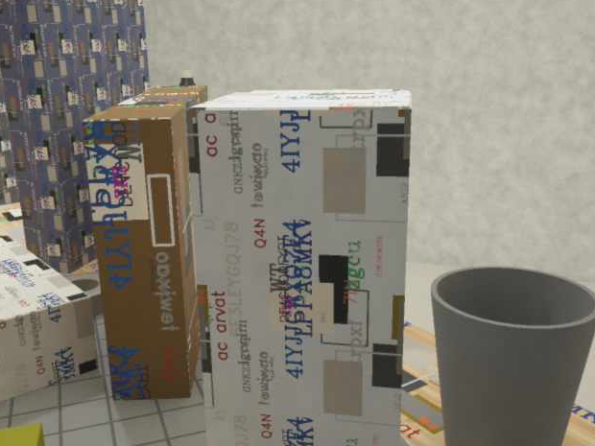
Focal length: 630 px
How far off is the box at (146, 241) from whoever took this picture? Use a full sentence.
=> The box at (146, 241) appears at a camera distance of 15 in.
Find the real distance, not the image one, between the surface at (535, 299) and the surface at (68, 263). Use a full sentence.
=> Measured in 3D, the distance from the surface at (535, 299) to the surface at (68, 263) is 18 in.
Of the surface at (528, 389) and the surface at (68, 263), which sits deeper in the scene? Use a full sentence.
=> Comparing the surface at (528, 389) with the surface at (68, 263), the object at greater depth is the surface at (68, 263).
